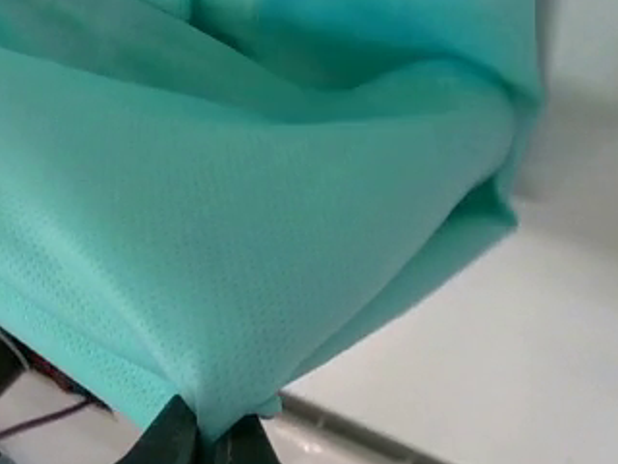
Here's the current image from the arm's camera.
Query: What's the depth to the surface at (557,416) in centimetres? Answer in a sentence.
Result: The range from the camera to the surface at (557,416) is 31.0 centimetres.
Query: The surface at (396,72) is how far from the camera in centimetres? Answer in a sentence.
Result: The estimated depth of the surface at (396,72) from the camera is 22.8 centimetres.
Query: Which is the more distant of the surface at (192,250) and the surface at (66,4)? Answer in a sentence.
Result: Between the surface at (192,250) and the surface at (66,4), the more distant from the lens is the surface at (66,4).
